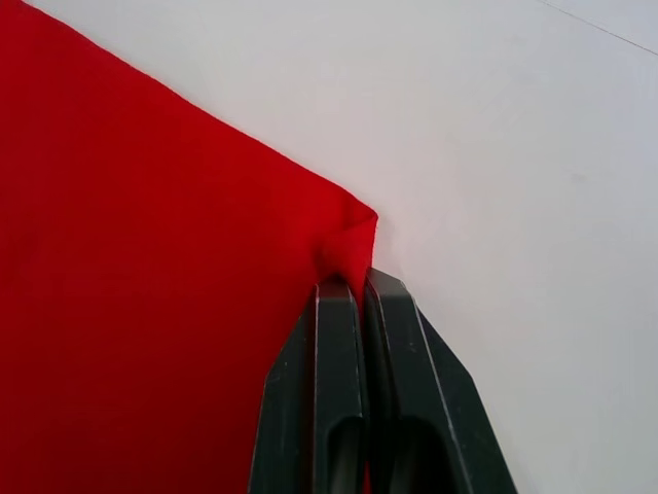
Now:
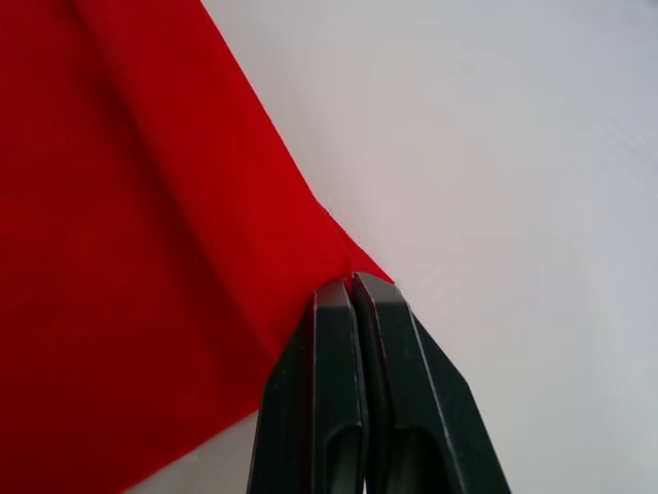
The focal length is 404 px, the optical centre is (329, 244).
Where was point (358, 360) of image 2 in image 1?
on the gripper
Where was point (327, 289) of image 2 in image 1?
on the gripper
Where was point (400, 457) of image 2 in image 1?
on the gripper
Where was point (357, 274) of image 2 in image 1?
on the gripper
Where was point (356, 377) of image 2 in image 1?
on the gripper
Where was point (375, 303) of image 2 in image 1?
on the gripper
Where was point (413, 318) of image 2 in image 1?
on the gripper
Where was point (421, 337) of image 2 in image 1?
on the gripper
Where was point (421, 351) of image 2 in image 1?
on the gripper
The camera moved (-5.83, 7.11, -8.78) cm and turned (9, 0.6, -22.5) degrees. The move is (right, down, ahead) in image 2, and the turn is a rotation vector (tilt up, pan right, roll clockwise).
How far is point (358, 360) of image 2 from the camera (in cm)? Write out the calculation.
In image 1: it moves with the camera, so can't triangulate
Depth by eye ≈ 6.4 cm
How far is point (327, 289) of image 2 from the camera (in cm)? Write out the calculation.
In image 1: it moves with the camera, so can't triangulate
Depth by eye ≈ 8.0 cm
